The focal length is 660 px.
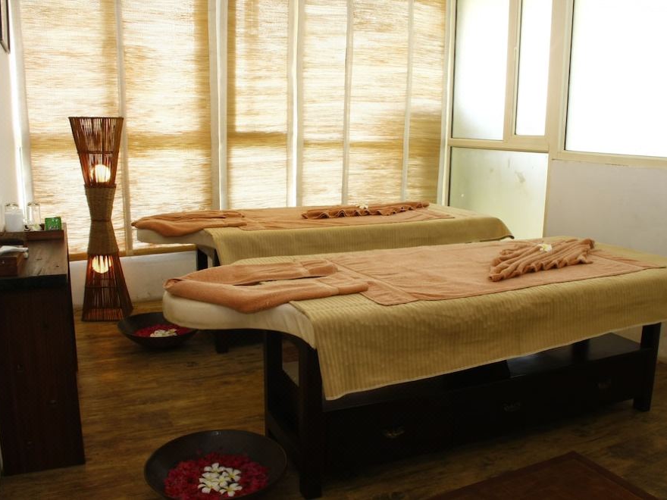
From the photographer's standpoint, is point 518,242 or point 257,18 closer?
point 518,242

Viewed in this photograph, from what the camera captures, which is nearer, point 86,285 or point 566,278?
point 566,278

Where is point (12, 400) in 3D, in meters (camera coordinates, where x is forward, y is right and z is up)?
(2.03, -0.98, -0.46)

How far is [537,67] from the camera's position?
3.98 m

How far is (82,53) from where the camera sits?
3.67m

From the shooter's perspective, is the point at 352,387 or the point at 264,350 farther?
the point at 264,350

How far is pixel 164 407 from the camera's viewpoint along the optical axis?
8.42ft

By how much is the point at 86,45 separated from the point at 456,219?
88.9 inches

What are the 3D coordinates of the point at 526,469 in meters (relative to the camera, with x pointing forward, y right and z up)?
(1.57, 0.46, -0.52)

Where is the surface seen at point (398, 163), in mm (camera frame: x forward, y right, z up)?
(4669, 461, 617)

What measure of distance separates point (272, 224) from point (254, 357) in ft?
2.16

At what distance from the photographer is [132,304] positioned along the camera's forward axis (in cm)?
390

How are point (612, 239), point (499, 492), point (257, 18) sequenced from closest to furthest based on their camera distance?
point (499, 492) < point (612, 239) < point (257, 18)

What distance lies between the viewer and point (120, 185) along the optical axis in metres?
3.87

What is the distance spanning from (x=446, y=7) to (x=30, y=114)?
2.84m

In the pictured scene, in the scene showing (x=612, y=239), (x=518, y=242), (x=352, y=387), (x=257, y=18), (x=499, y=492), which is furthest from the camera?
(x=257, y=18)

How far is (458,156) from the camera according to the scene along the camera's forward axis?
4779mm

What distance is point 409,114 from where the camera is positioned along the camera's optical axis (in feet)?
15.2

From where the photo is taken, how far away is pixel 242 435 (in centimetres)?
204

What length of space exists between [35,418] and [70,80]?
7.35ft

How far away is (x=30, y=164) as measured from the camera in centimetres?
366

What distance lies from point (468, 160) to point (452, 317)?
296 cm

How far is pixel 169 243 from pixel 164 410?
914 mm
